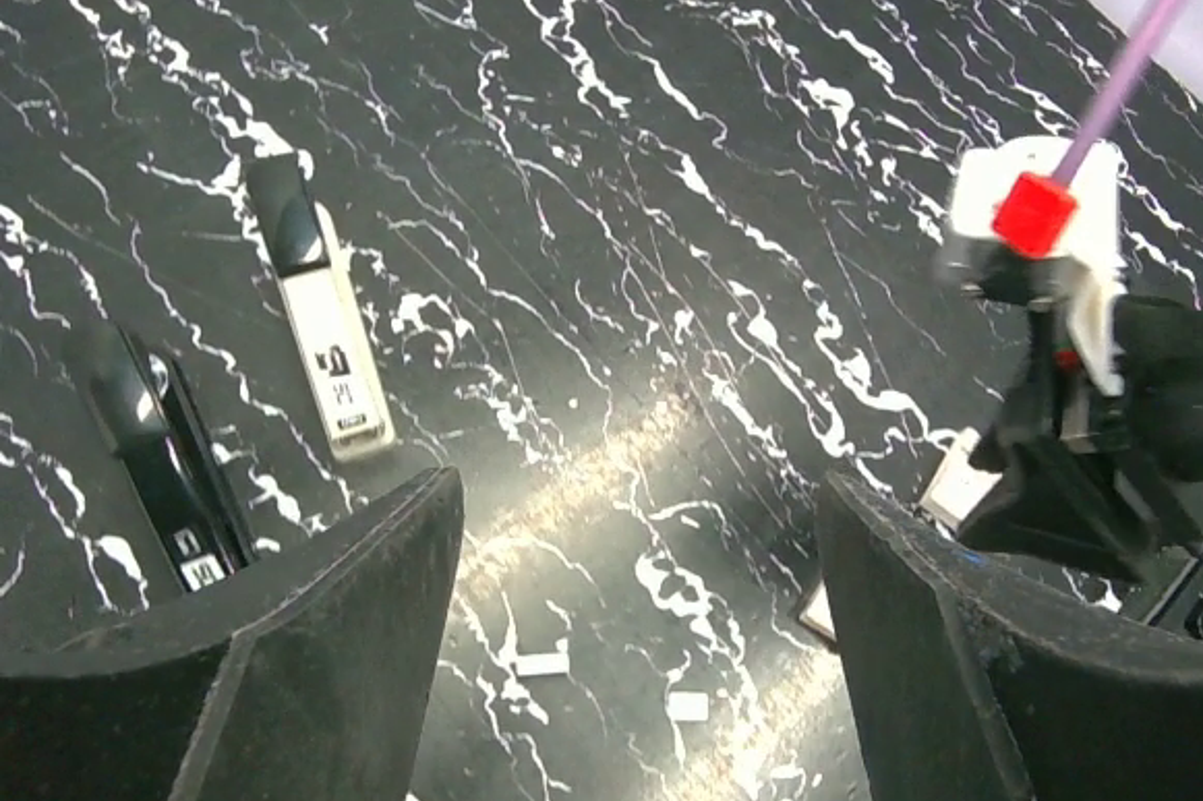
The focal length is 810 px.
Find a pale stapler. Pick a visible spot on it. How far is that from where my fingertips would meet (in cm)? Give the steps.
Where the fingertips would meet: at (637, 490), depth ≈ 14.9 cm
Pale stapler: at (328, 313), depth ≈ 38.5 cm
Forward = object depth - fingertip depth = 38.5 - 14.9 = 23.6 cm
Right of the fingertips ≈ -15.0 cm
Down from the fingertips ≈ -5.5 cm
Distance = √(forward² + right² + down²) = √(23.6² + (-15.0)² + (-5.5)²) = 28.5 cm
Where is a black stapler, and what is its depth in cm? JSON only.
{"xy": [166, 458], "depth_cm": 35.0}
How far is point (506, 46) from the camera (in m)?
0.517
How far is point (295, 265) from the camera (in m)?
0.384
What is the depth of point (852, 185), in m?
0.530
